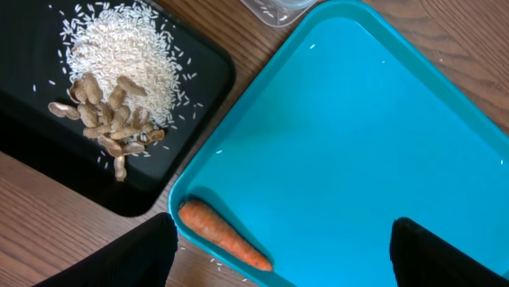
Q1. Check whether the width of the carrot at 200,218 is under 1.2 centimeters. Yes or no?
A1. no

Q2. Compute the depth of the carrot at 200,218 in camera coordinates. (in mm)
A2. 296

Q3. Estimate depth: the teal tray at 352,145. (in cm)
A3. 31.8

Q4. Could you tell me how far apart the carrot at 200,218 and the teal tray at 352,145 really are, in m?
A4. 0.176

